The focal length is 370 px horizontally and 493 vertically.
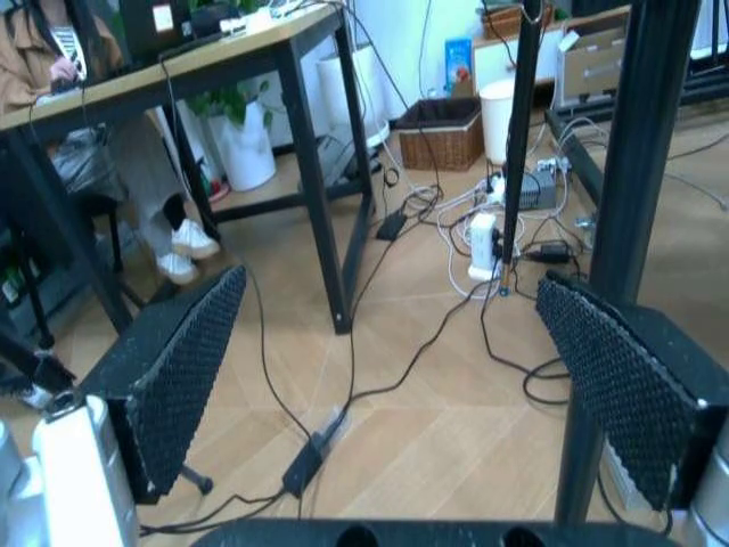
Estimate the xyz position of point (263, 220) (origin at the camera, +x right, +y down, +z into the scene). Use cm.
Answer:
(-55.9, -23.8, 208.6)

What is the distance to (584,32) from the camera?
6.354ft

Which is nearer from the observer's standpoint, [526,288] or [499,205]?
[526,288]

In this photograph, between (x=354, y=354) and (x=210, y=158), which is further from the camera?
(x=210, y=158)

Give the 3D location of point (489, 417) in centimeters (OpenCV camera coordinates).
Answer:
(31.5, 26.3, 91.1)

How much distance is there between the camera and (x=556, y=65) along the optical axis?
6.629 ft

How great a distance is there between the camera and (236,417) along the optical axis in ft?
3.629

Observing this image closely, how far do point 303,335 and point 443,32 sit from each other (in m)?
1.898

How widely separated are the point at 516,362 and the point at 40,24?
1.738 m

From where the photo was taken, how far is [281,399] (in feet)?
3.647

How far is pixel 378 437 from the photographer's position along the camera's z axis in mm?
945

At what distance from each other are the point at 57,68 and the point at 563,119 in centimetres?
205.9

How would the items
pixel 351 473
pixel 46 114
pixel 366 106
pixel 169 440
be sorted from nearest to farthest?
pixel 169 440, pixel 351 473, pixel 46 114, pixel 366 106

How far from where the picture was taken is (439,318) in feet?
3.941

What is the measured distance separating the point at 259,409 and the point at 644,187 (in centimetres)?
102.4

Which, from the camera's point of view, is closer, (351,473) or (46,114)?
(351,473)

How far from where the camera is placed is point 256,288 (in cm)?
157.9

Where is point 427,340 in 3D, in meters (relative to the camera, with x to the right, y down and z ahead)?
(0.203, 0.148, 1.142)

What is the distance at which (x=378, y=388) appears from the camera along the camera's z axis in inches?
41.60

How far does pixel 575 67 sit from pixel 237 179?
81.14 inches

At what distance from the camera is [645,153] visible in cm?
31.7

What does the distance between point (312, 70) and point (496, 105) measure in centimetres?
135.8

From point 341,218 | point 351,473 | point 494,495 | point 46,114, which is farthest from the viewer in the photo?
point 341,218
